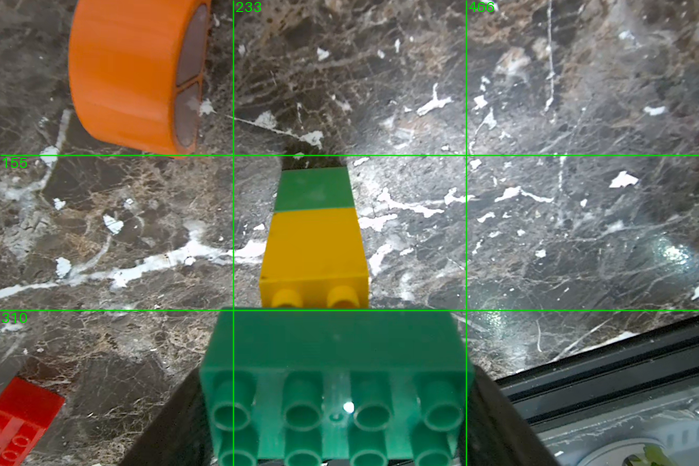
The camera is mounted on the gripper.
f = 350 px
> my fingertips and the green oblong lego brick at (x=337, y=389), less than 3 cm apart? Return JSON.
{"value": true}
